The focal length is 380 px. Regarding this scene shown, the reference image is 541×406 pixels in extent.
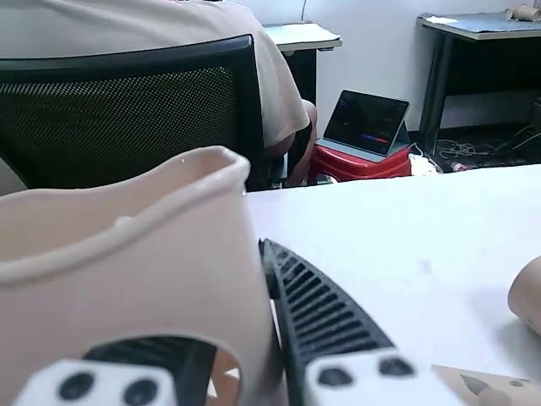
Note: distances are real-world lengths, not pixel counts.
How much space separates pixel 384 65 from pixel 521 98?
0.80 m

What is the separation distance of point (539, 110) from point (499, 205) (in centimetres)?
197.2

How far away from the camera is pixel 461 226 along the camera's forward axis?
14.99 inches

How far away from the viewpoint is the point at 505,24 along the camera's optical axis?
1.53 m

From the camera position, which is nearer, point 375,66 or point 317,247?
point 317,247

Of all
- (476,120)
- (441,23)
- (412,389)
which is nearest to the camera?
(412,389)

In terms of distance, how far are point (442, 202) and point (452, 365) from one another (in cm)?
20.6

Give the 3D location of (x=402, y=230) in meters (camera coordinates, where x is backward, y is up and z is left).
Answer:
(-0.386, -0.034, -0.138)

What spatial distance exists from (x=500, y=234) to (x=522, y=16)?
1722 mm

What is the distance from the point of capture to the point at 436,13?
175.4 centimetres

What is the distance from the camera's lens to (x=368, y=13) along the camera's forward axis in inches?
67.71

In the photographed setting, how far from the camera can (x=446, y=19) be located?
171.0 cm

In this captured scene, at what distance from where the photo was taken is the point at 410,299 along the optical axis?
309mm

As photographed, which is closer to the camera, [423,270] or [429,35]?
[423,270]

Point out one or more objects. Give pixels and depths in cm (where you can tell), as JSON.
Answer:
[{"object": "table", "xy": [372, 237], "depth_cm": 38.2}, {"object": "basket wall", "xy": [127, 280]}]

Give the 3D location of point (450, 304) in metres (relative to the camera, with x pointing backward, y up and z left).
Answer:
(-0.301, -0.085, -0.144)

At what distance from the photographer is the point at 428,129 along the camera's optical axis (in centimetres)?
193.2

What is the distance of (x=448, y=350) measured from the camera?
267 mm
